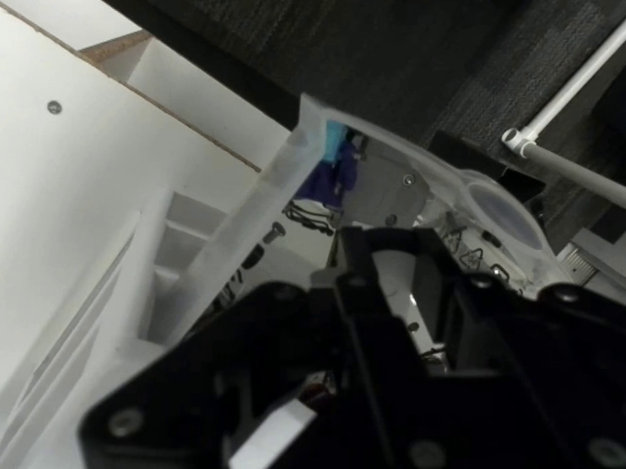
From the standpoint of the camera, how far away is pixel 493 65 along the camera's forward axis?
113.7cm

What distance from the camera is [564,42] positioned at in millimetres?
1141

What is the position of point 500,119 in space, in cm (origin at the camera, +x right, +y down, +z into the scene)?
(44.5, -27.4, 119.2)

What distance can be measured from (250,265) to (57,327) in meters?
0.206

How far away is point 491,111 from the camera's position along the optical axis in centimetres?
118.0

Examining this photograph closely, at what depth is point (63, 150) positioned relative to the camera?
294 mm

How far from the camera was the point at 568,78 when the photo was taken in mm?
1177

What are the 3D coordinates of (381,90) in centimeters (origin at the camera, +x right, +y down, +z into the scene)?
(15.3, -32.2, 111.6)

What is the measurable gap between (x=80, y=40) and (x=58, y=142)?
0.972ft

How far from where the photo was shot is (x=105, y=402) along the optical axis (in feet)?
0.276

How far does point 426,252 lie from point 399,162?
0.053 m

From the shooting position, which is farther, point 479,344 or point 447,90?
point 447,90

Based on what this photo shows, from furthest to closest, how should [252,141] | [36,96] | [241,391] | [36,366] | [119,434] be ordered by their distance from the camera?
1. [252,141]
2. [36,366]
3. [36,96]
4. [241,391]
5. [119,434]

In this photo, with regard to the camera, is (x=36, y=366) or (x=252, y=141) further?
(x=252, y=141)

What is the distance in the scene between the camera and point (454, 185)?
0.599 ft

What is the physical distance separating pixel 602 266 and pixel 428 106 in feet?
2.080

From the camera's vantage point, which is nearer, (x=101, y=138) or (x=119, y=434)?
(x=119, y=434)

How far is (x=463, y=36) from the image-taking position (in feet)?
3.596

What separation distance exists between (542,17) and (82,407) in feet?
4.047

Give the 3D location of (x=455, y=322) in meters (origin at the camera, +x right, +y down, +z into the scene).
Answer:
(0.037, 0.023, 0.131)

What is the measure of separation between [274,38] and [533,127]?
63.7cm

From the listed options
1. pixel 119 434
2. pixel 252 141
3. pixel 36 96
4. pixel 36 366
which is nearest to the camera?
pixel 119 434

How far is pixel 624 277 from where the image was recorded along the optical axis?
121.8 centimetres
